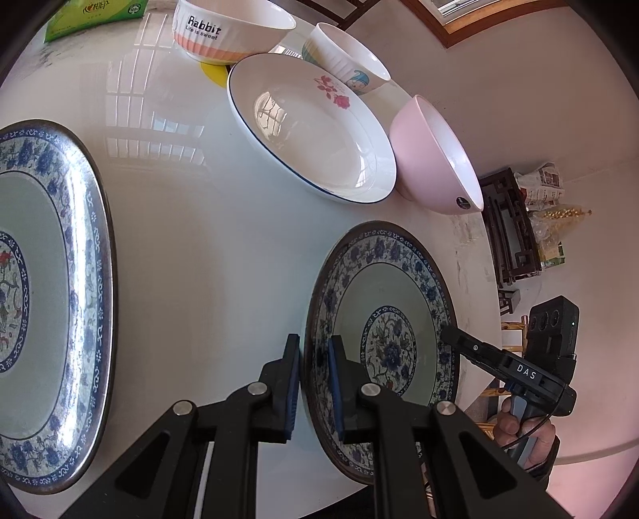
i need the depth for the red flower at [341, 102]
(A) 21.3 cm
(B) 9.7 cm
A
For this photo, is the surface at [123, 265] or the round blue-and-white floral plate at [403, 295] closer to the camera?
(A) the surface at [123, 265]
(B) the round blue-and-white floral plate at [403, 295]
A
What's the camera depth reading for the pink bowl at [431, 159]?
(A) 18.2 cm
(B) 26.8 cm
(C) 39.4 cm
A
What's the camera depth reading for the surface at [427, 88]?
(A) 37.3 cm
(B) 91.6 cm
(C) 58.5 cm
B
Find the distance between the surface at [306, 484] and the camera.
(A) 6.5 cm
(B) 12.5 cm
B
